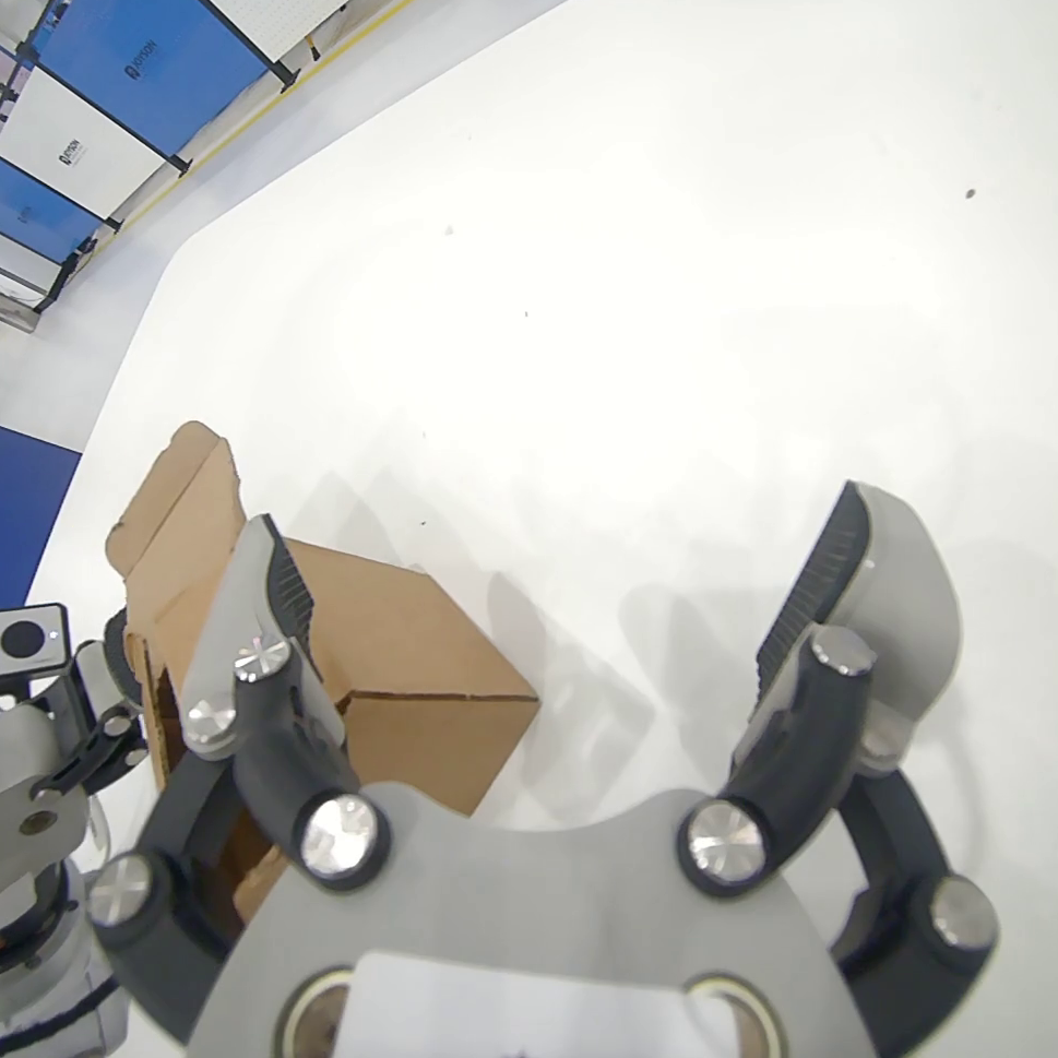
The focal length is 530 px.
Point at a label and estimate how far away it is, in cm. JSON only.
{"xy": [511, 1037], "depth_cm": 4.4}
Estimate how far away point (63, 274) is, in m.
4.335
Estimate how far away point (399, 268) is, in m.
0.339
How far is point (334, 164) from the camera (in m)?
0.461
